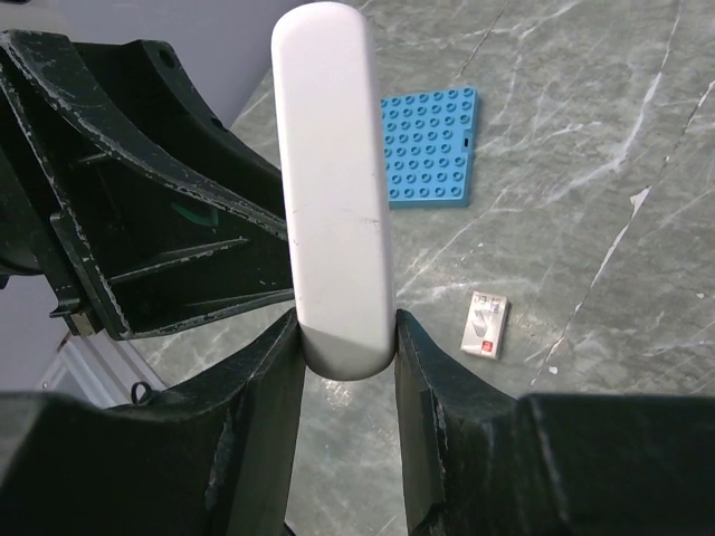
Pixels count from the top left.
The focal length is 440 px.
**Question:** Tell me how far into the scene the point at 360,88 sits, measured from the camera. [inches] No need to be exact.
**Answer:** 5 in

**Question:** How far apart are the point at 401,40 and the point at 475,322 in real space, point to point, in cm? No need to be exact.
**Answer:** 36 cm

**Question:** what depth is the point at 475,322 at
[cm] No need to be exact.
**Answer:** 38 cm

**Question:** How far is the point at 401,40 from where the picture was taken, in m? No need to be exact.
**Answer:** 0.54 m

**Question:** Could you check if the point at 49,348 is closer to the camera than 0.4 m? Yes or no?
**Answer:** No

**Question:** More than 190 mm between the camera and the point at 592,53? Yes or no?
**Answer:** Yes

